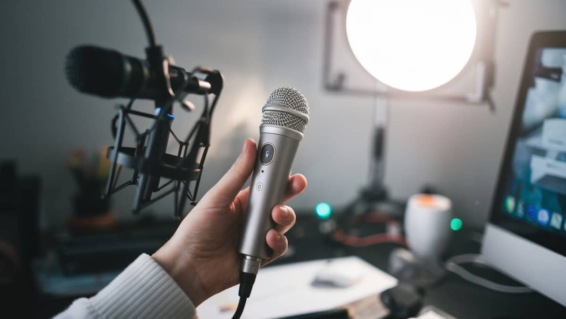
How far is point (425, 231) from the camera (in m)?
0.937
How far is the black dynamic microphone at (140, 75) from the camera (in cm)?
34.8
